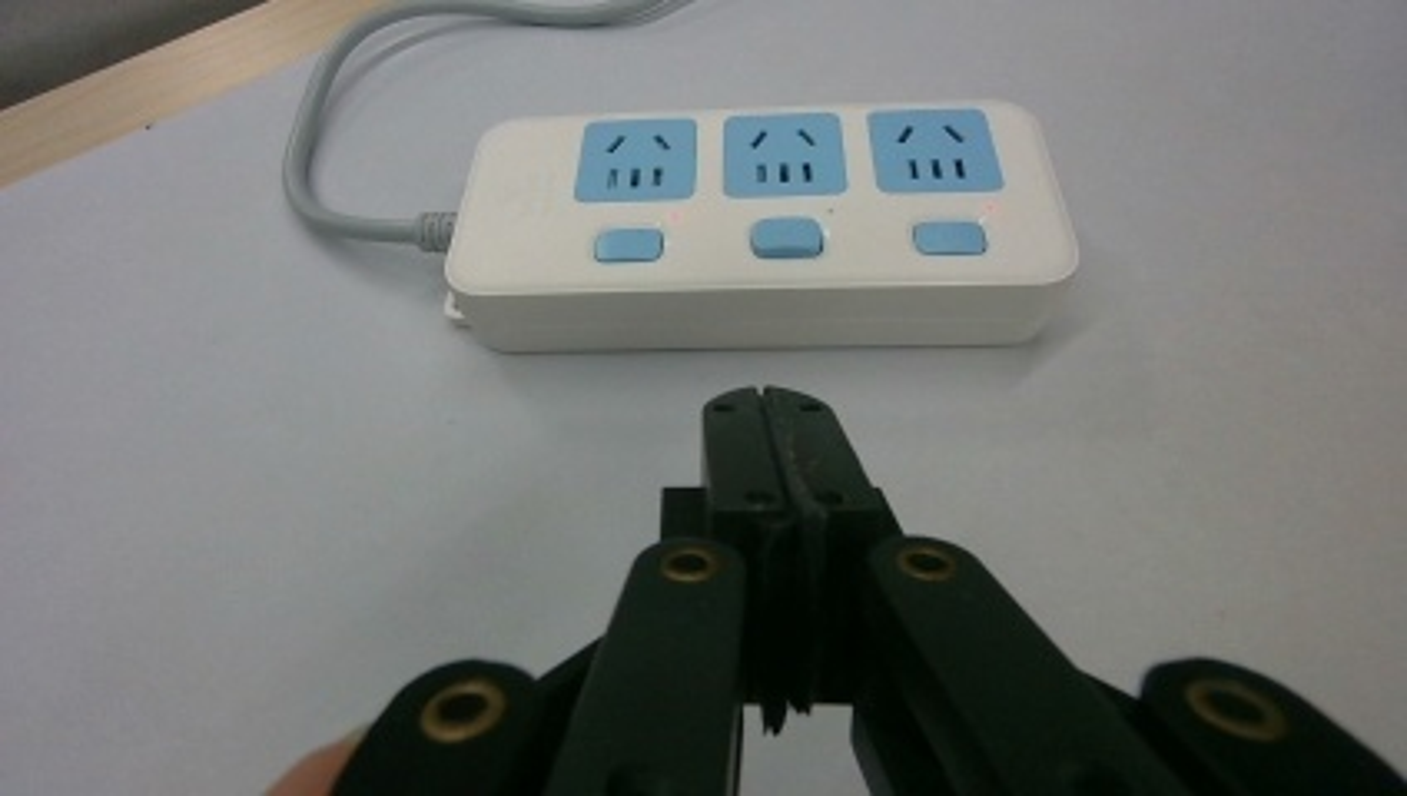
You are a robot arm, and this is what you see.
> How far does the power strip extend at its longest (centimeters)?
I'd put the power strip at 16.5 centimetres.
